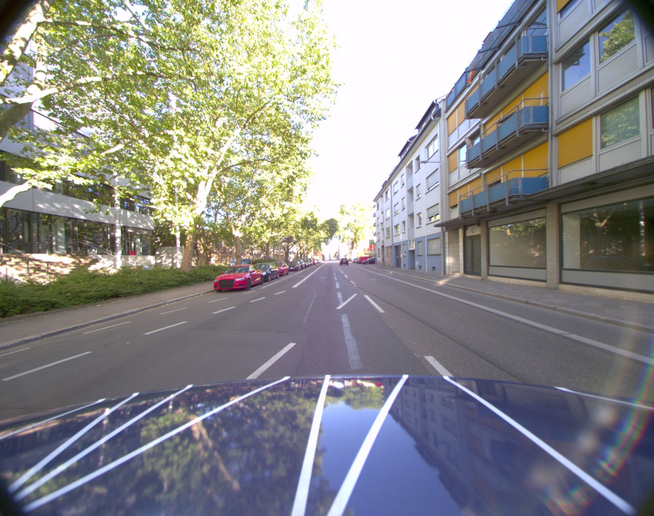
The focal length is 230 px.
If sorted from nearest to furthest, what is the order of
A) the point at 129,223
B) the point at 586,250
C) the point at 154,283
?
the point at 154,283 < the point at 586,250 < the point at 129,223

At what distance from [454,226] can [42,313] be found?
20.1 m

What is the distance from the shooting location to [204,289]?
13.7m

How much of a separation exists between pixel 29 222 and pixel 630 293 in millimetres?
32464

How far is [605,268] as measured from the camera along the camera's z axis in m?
12.7

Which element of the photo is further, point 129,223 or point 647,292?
point 129,223

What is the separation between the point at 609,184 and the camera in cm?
669

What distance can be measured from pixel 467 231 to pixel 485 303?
803 centimetres

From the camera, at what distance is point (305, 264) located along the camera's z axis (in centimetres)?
4004

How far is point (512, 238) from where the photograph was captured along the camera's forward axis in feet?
41.8

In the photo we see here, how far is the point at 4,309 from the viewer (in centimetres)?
611

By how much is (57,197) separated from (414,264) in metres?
32.6

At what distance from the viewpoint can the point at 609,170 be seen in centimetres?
720

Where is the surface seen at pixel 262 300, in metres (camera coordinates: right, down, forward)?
(-2.79, 1.69, 9.72)

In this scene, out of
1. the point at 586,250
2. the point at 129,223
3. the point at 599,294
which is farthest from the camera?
the point at 129,223

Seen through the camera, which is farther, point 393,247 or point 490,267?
point 393,247

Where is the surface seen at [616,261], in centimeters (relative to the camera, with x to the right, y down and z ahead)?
(1594, 7, 1271)

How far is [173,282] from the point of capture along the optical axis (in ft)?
42.1

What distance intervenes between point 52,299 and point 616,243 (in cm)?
2567

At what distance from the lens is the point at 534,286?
9927mm

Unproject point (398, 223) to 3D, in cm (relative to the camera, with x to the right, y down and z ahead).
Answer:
(907, -480, 2954)

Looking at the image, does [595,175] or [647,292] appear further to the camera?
[595,175]

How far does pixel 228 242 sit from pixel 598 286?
186ft
